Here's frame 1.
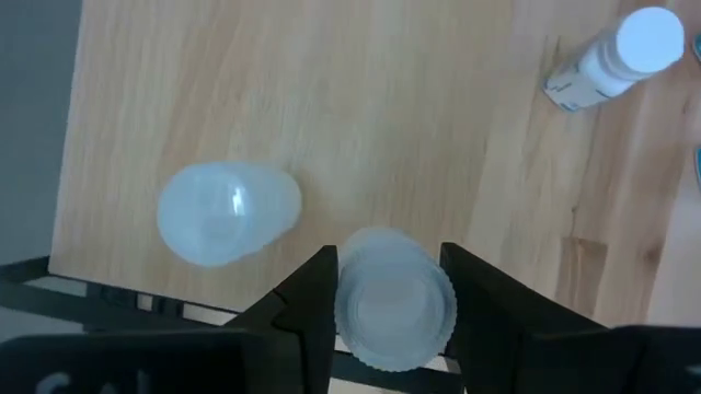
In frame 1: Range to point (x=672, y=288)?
Around 11.7 inches
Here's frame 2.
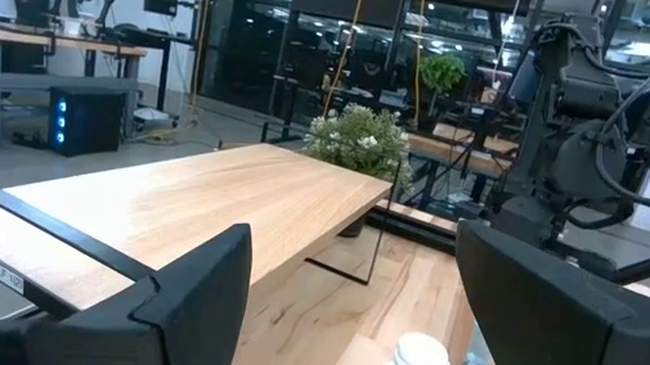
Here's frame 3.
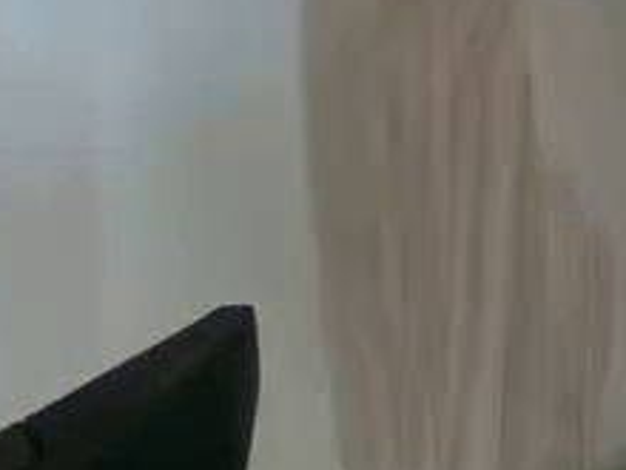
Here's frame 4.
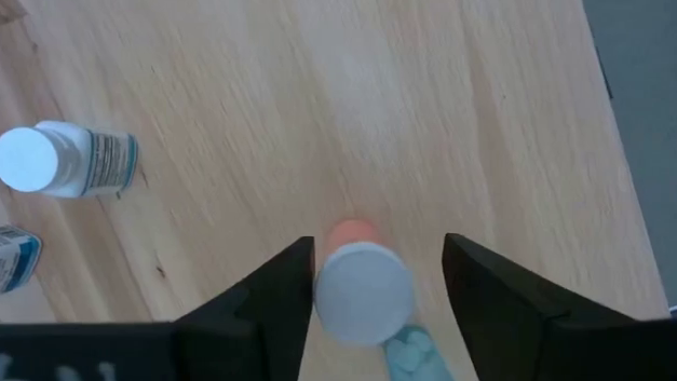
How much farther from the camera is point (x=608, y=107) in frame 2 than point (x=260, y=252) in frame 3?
10.1 inches
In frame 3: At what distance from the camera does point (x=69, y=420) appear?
Around 3.1 inches
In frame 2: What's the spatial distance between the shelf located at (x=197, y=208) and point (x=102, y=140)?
Around 121.3 inches
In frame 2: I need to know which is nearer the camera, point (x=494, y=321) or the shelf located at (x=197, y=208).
Point (x=494, y=321)
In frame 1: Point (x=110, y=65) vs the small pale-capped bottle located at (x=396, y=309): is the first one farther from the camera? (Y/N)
Y
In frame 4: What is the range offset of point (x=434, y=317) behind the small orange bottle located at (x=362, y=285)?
Around 7.5 inches
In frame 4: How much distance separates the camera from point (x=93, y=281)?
Around 12.0 inches
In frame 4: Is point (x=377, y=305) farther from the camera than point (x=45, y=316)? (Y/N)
N
